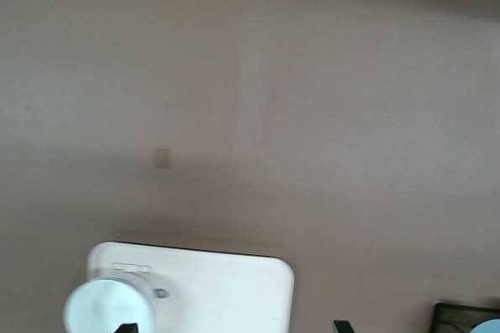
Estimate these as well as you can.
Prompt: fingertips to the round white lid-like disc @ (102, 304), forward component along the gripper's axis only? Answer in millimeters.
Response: around 317 mm

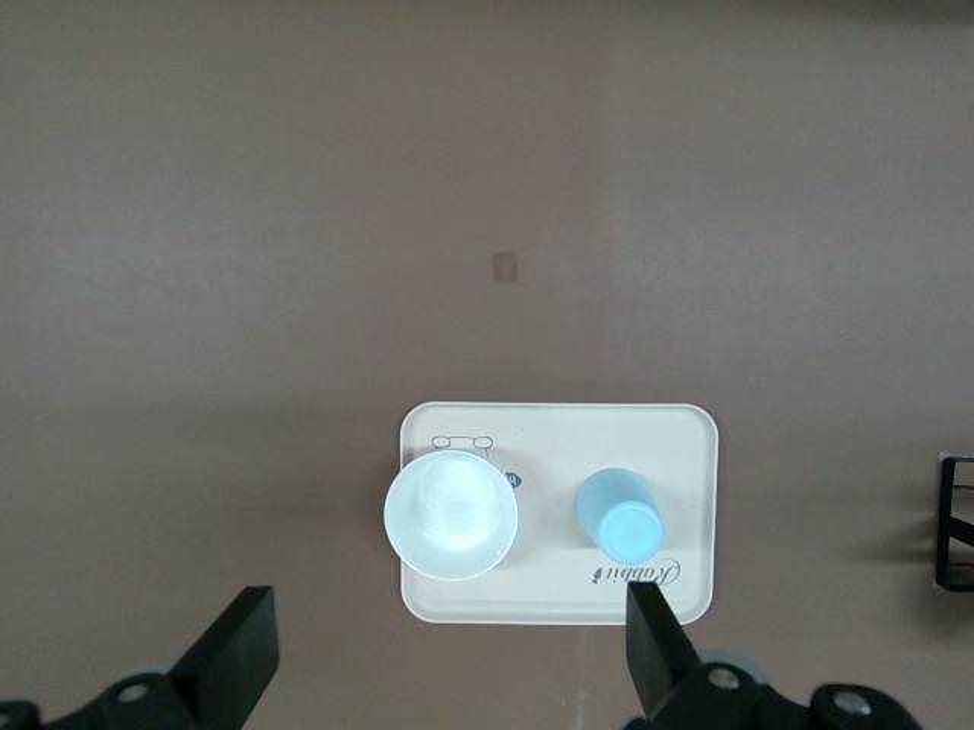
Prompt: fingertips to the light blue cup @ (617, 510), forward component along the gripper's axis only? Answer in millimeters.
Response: around 325 mm

